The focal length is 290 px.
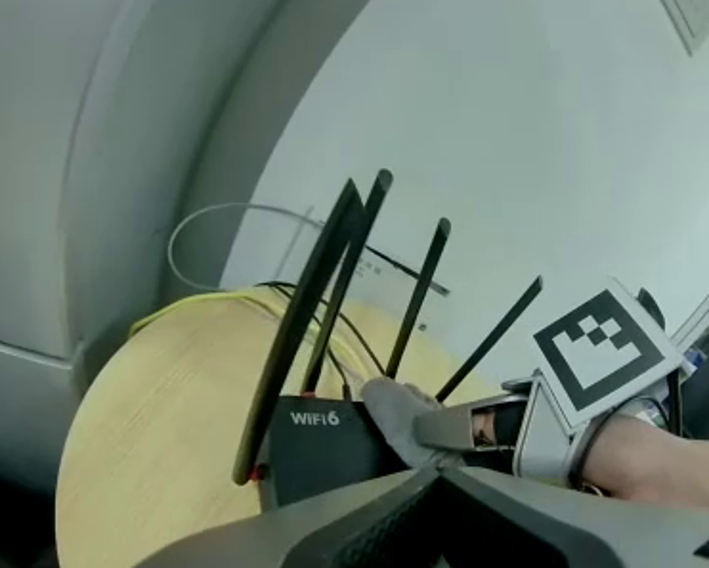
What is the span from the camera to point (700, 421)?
1.958ft

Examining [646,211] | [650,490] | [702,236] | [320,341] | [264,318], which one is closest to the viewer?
[650,490]

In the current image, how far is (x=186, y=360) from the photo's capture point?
26.1cm

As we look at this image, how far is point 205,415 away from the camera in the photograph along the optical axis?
0.739 feet

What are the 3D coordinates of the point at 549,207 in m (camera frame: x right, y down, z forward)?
(0.374, -0.165, 0.478)

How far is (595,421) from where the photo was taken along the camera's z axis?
9.2 cm

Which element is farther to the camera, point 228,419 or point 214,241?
point 214,241

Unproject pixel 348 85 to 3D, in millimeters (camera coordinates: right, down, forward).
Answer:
(-23, -295, 402)

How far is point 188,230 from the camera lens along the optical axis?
51.6 centimetres

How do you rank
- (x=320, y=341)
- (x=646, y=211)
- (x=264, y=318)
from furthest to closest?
(x=646, y=211), (x=264, y=318), (x=320, y=341)

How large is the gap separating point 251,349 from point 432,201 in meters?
0.365

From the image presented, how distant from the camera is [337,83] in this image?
401 millimetres

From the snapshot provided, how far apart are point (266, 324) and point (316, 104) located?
1.056 ft

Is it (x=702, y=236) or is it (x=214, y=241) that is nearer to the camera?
(x=214, y=241)

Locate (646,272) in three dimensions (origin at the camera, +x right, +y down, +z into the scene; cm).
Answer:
(81.1, -6.0, 54.6)

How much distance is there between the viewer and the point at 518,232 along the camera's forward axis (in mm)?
504

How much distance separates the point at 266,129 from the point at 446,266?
1.450 feet

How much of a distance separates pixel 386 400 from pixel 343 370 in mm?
117

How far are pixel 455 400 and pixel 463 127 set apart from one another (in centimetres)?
44.5

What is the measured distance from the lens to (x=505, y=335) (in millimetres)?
622

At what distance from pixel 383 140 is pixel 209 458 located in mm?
454

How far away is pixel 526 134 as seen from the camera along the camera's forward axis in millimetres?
419

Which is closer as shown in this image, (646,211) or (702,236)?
(646,211)
